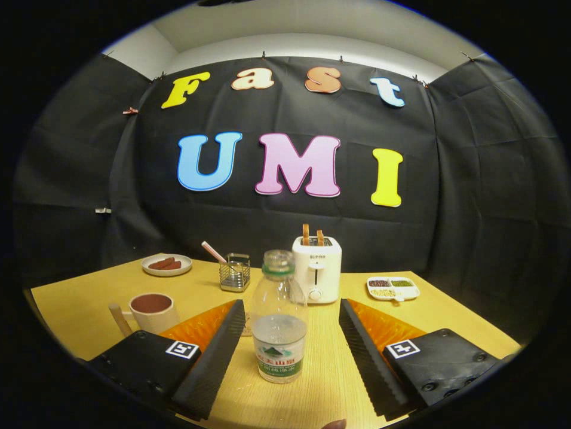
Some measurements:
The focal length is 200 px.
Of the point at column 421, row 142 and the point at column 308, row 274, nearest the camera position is the point at column 308, row 274.
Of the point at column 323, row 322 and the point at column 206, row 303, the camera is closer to the point at column 323, row 322.
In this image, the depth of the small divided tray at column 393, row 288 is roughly 43.3 cm.
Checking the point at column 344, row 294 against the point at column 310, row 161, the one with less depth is the point at column 344, row 294.
